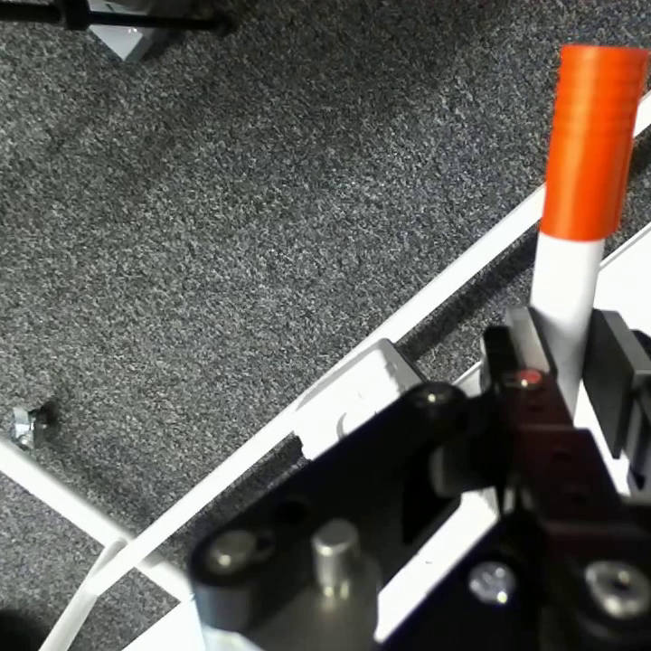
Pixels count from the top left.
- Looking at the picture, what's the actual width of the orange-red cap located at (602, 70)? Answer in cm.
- 1.9 centimetres
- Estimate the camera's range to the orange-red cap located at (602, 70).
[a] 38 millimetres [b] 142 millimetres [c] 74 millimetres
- [b]
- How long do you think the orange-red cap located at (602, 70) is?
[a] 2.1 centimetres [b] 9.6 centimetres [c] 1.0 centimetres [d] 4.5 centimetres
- [d]
